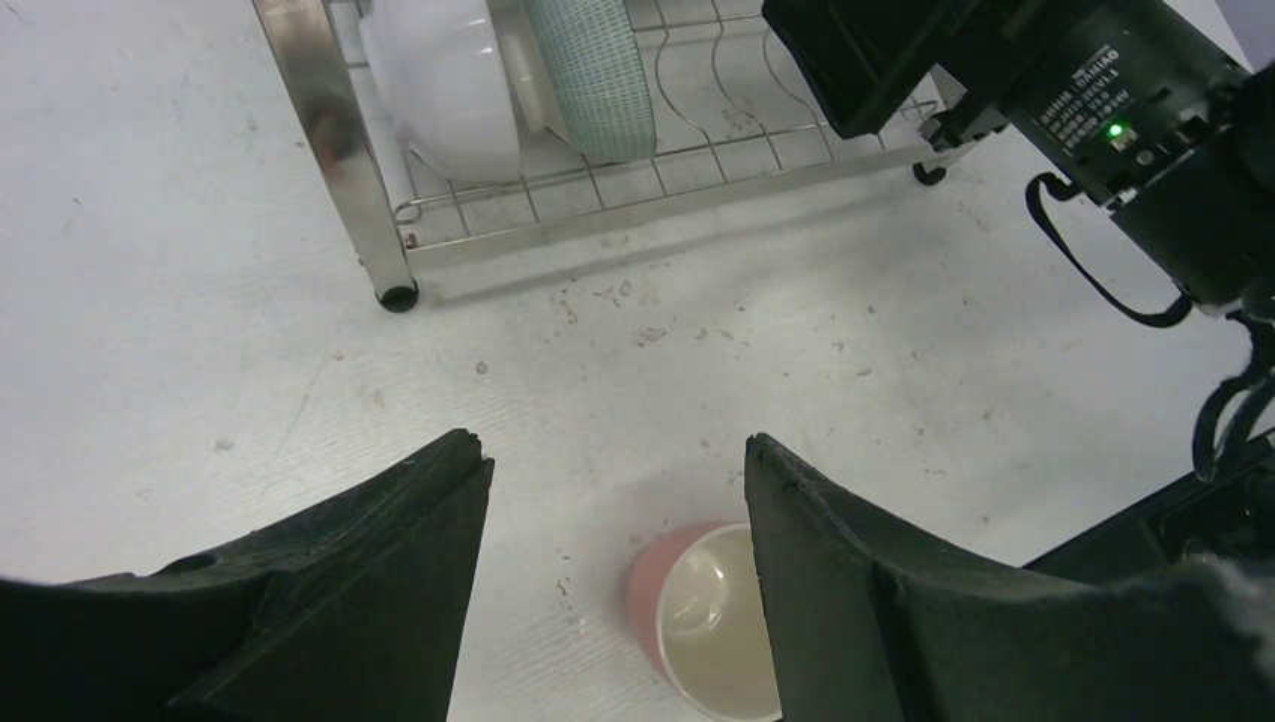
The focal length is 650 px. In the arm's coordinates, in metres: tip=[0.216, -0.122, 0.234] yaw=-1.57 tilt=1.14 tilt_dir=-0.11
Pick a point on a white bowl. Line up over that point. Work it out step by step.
White bowl: at (432, 45)
Going straight down, the gripper lands at: (528, 491)
Gap right in the picture ~ -0.059 m
Gap up in the picture ~ 0.170 m
Picture right, in the arm's axes = (cos(yaw), sin(yaw)) = (cos(-1.57), sin(-1.57)) = (0.001, -1.000)
Picture up, in the arm's axes = (-sin(yaw), cos(yaw)) = (1.000, 0.001)
Move = gap right * picture right + gap up * picture up = -0.059 * (0.001, -1.000) + 0.170 * (1.000, 0.001) = (0.170, 0.059) m
Target = tip + move = (0.216, -0.122) + (0.170, 0.059) = (0.386, -0.063) m
Length of the move = sqrt(0.170**2 + 0.059**2) = 0.180 m
Lined up already (within 0.02 m)? 0.180 >= 0.02, so no
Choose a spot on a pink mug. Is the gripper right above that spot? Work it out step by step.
Pink mug: at (696, 615)
Going straight down, the gripper lands at: (528, 491)
Gap right in the picture ~ 0.098 m
Gap up in the picture ~ -0.067 m
Picture right, in the arm's axes = (cos(yaw), sin(yaw)) = (cos(-1.57), sin(-1.57)) = (0.001, -1.000)
Picture up, in the arm's axes = (-sin(yaw), cos(yaw)) = (1.000, 0.001)
Move = gap right * picture right + gap up * picture up = 0.098 * (0.001, -1.000) + (-0.067) * (1.000, 0.001) = (-0.067, -0.098) m
Target = tip + move = (0.216, -0.122) + (-0.067, -0.098) = (0.149, -0.220) m
Length of the move = sqrt((-0.067)**2 + (-0.098)**2) = 0.119 m
Lined up (within 0.02 m)? 0.119 >= 0.02, so no
